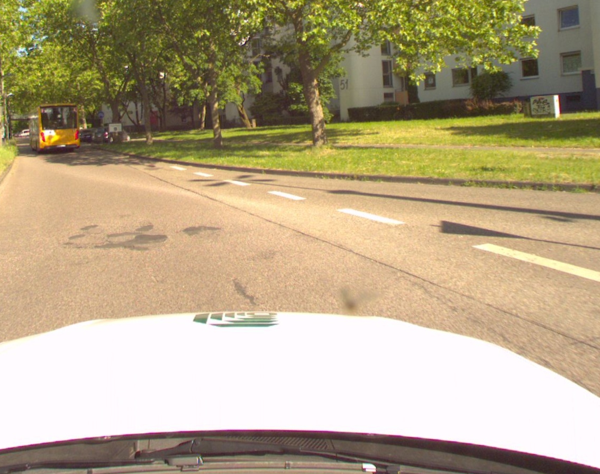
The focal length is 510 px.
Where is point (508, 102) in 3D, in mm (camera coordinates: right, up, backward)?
(11927, 7803, -30899)

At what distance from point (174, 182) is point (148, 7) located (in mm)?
9037

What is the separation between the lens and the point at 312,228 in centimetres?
732

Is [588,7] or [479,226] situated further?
[588,7]

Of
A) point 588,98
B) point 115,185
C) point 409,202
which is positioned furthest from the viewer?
point 588,98

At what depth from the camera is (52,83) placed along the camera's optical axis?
57474 millimetres

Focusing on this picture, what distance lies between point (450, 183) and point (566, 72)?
26766 millimetres

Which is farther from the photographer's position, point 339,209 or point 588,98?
point 588,98

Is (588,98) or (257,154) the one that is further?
(588,98)

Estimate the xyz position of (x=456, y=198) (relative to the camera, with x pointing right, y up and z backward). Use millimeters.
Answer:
(2678, 735, -9592)

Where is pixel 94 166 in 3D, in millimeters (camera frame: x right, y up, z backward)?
(-8305, 2681, -19706)

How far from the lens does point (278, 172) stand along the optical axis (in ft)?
49.8

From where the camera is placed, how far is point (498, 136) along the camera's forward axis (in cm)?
2083

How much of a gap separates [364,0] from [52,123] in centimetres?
2401

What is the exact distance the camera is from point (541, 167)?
12.0m

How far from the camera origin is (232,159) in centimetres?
1771

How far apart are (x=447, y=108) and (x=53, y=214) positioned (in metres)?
30.0

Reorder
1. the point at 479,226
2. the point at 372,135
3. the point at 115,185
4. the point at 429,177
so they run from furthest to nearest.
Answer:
the point at 372,135 → the point at 115,185 → the point at 429,177 → the point at 479,226

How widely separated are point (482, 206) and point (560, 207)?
3.42 feet

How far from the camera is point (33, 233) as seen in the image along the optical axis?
7.39 metres

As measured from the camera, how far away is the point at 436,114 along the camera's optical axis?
35243 millimetres

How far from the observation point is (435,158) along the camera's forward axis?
1542 centimetres

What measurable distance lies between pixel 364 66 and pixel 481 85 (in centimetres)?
1054
